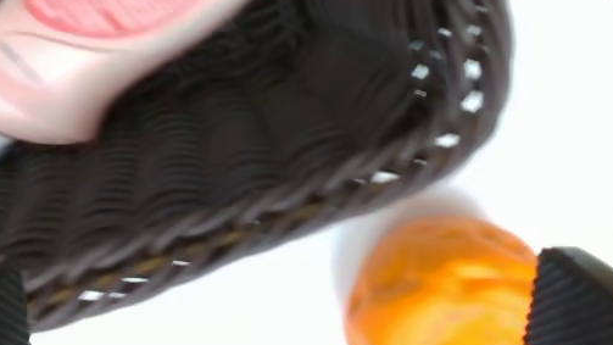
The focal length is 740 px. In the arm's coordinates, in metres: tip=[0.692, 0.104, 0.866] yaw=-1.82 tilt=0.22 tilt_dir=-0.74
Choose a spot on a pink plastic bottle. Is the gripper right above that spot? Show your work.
Pink plastic bottle: at (93, 5)
Going straight down, the gripper lands at: (243, 161)
Gap right in the picture: about -0.038 m
Gap up in the picture: about 0.038 m
Picture right, in the arm's axes = (cos(yaw), sin(yaw)) = (cos(-1.82), sin(-1.82)) = (-0.247, -0.969)
Picture up, in the arm's axes = (-sin(yaw), cos(yaw)) = (0.969, -0.247)
Move = gap right * picture right + gap up * picture up = -0.038 * (-0.247, -0.969) + 0.038 * (0.969, -0.247) = (0.046, 0.027) m
Target = tip + move = (0.692, 0.104) + (0.046, 0.027) = (0.738, 0.131) m
Distance to move = sqrt(0.046^2 + 0.027^2) = 0.053 m
Lined up (within 0.02 m)? 0.053 >= 0.02, so no
